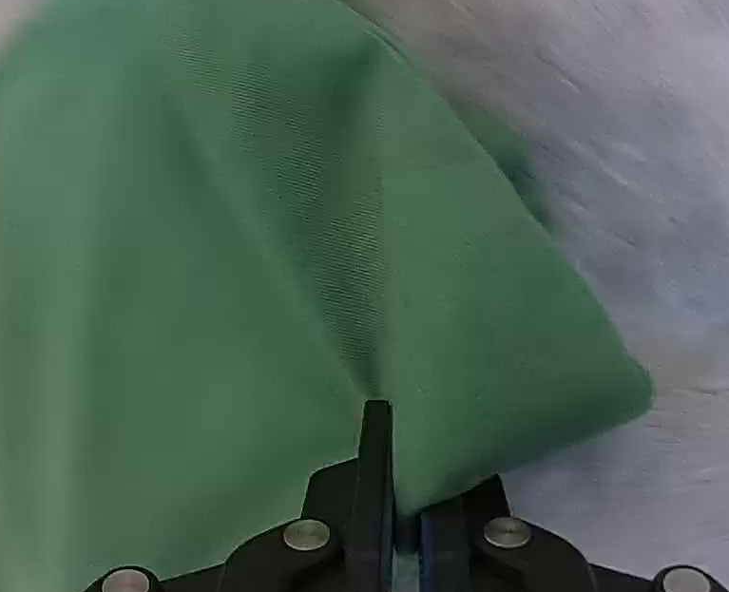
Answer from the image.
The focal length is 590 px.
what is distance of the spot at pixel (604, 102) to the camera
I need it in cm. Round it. 11 cm
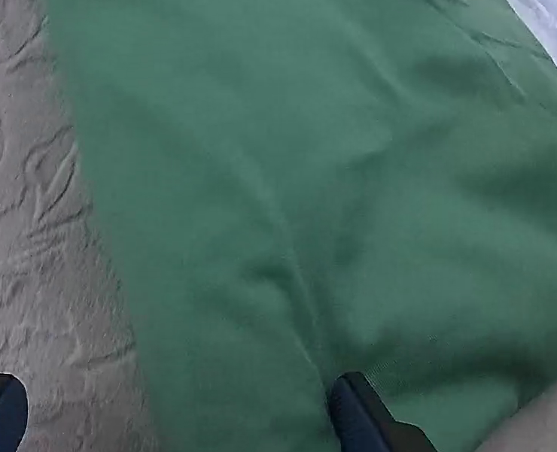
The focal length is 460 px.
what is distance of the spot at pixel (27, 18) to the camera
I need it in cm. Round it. 15 cm
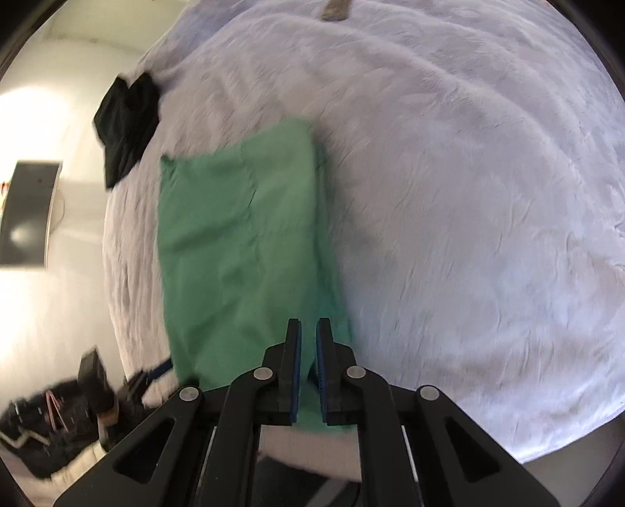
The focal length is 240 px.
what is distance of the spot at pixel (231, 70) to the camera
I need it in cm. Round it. 26 cm
